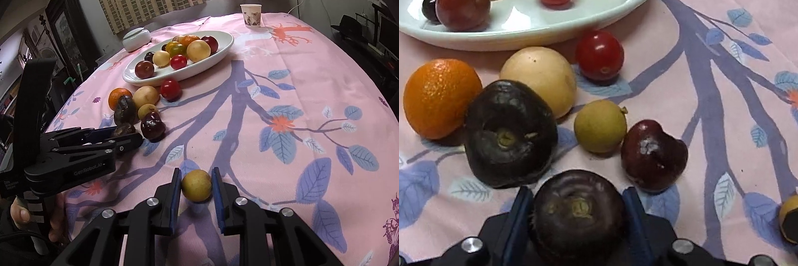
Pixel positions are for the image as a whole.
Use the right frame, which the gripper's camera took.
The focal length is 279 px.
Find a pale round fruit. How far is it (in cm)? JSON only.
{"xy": [540, 81], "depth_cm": 13.5}
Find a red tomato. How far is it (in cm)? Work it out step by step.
Pixel: (600, 55)
Opposite edges: (590, 80), (608, 31)
Size in the image = sqrt((608 - 590)^2 + (80 - 31)^2) = 52 px
True size: about 3.2 cm
Distance from the camera = focal length * true size / size in the image = 279 * 3.2 / 52 = 17.2 cm
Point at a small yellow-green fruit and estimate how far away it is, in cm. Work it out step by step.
Pixel: (600, 126)
Opposite edges: (600, 100), (600, 156)
Size in the image = 156 - 100 = 56 px
True size: about 2.7 cm
Distance from the camera = focal length * true size / size in the image = 279 * 2.7 / 56 = 13.5 cm
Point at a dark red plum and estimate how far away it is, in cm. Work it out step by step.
Pixel: (653, 154)
Opposite edges: (633, 182), (668, 134)
Size in the image = sqrt((668 - 633)^2 + (182 - 134)^2) = 59 px
True size: about 2.7 cm
Distance from the camera = focal length * true size / size in the image = 279 * 2.7 / 59 = 12.8 cm
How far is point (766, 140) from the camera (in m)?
0.148
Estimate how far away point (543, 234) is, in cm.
10.2
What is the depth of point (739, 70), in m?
0.186
